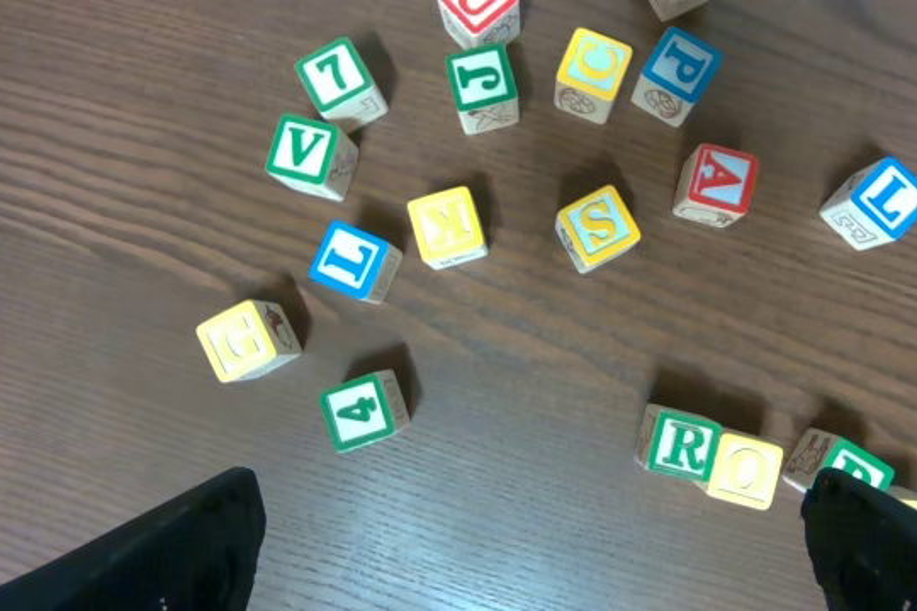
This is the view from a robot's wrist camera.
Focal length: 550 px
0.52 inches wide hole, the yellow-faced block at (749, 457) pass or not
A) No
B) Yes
A
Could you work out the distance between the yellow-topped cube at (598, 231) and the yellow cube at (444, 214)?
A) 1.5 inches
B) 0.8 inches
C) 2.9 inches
C
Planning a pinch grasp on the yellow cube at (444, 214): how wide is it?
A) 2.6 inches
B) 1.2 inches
B
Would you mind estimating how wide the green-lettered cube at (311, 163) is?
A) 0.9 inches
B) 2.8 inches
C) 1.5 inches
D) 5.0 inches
C
